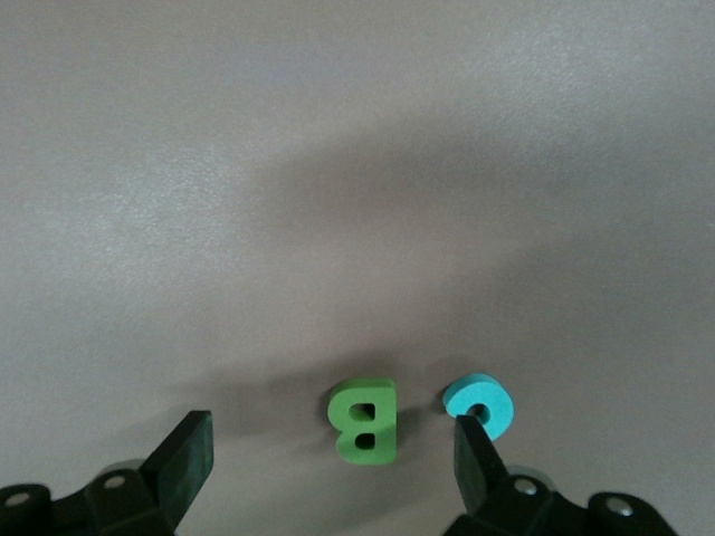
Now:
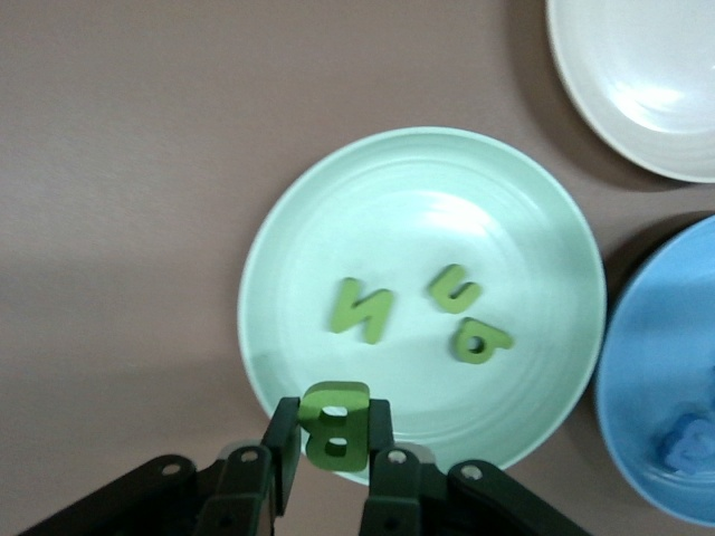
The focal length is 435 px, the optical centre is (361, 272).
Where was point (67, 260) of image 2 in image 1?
[598, 87]
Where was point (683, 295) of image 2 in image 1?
out of view
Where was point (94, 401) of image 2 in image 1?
[658, 298]
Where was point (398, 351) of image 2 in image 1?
out of view
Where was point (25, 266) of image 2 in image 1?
[538, 114]
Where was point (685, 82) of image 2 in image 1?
out of view
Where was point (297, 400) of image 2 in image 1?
on the gripper
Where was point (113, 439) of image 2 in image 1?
[689, 347]
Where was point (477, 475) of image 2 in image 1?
on the gripper
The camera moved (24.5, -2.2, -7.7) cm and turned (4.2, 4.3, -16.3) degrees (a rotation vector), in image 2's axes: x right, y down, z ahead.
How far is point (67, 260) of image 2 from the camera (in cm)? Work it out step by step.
In image 1: (598, 87)
Lens distortion: small
Without the rotation = (598, 87) rotated by (-4.2, -4.3, 16.3) degrees = (588, 194)
Shift in x = 588 − 67 = 521 px
Pixels from centre = 588 − 361 = 227 px
Depth = (focal length × move right − pixels from centre × move ahead) ÷ shift = (435 × 24.5 − 227 × (-7.7)) ÷ 521 = (10657.5 − (-1747.9)) ÷ 521 = 12405.4 ÷ 521 = 23.8 cm
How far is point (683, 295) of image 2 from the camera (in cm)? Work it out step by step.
In image 1: out of view, so can't triangulate
Depth by eye ≈ 26.4 cm
